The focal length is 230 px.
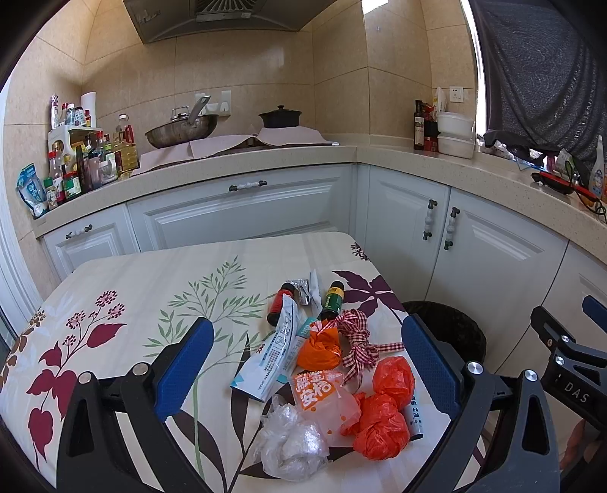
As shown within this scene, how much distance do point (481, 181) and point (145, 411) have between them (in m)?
0.59

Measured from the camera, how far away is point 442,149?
820 mm

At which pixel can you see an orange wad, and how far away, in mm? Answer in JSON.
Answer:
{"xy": [318, 343], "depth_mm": 209}

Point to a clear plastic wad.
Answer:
(292, 448)

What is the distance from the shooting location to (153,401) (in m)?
0.05

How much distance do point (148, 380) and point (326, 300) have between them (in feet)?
0.82

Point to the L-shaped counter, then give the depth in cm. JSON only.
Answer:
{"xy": [265, 156], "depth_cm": 65.0}

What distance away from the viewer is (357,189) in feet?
2.81

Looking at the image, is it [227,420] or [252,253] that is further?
[252,253]

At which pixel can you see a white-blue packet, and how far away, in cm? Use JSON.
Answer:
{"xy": [271, 353], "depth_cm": 21.9}

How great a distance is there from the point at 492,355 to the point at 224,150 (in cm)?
99.1

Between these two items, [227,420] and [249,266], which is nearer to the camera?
[227,420]

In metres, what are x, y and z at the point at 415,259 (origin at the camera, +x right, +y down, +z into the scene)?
(0.343, 0.015, 0.677)

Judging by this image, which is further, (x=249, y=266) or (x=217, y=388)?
(x=249, y=266)

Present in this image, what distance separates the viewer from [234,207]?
69.4 centimetres

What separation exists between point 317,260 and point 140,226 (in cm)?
56.4

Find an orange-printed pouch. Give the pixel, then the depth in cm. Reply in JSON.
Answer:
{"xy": [322, 391], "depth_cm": 17.4}

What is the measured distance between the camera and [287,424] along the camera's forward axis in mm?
138

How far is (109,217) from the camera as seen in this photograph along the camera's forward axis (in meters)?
0.51

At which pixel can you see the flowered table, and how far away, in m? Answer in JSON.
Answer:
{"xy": [132, 288], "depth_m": 0.347}

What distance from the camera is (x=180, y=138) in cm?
68.2

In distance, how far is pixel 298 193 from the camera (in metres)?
0.77

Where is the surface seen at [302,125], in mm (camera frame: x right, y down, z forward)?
(-21, -737, 1186)
